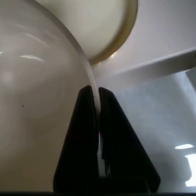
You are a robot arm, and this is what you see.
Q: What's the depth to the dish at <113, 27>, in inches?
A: 8.4 inches
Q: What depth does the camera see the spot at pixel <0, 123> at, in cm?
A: 16.4 centimeters
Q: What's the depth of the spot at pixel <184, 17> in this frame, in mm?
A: 199 millimeters
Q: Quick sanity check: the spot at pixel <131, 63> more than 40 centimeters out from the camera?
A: no
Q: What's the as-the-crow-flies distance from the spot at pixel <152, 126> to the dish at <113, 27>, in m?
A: 0.447 meters
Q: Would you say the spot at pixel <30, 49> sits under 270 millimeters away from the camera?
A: yes
